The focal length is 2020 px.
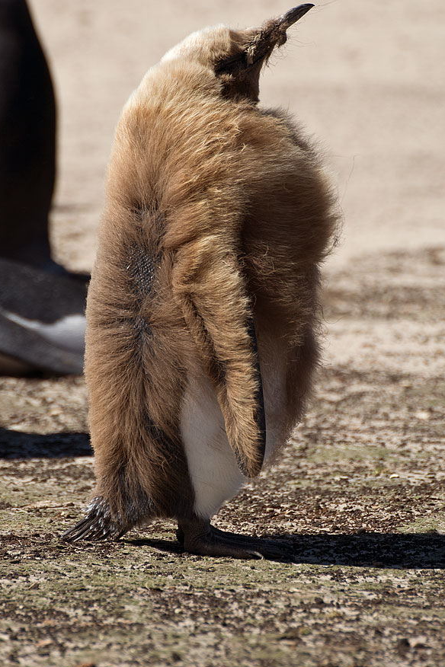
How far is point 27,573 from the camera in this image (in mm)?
4883

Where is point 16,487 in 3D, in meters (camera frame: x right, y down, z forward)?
(-0.66, 0.49, 6.45)

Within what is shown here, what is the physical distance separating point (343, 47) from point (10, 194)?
18405mm

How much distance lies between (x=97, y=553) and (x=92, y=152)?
58.0 ft

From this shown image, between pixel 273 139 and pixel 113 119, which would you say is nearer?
pixel 273 139

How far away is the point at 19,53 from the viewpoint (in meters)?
11.3

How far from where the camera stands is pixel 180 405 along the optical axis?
4.87 metres

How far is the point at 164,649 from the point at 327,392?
4756mm

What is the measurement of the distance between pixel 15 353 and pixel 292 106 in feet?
48.1

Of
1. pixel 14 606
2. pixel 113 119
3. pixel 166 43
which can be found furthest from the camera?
pixel 166 43

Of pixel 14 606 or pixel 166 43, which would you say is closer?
pixel 14 606

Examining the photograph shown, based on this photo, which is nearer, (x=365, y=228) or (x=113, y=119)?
(x=365, y=228)

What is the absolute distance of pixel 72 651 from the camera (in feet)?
13.4

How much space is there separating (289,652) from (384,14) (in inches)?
1116

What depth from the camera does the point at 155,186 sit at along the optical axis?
15.8 ft

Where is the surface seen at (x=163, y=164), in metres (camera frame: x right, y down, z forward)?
(-0.14, -0.40, 4.80)

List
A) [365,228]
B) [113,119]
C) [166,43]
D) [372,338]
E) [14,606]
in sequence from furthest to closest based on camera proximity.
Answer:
1. [166,43]
2. [113,119]
3. [365,228]
4. [372,338]
5. [14,606]

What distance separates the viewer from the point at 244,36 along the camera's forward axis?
4.96 meters

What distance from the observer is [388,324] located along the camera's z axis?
1096 centimetres

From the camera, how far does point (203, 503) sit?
5.02m

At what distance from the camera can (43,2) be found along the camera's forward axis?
31.5 m

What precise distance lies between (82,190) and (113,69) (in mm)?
8068

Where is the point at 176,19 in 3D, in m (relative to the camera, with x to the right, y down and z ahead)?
(-0.71, -4.84, 31.04)
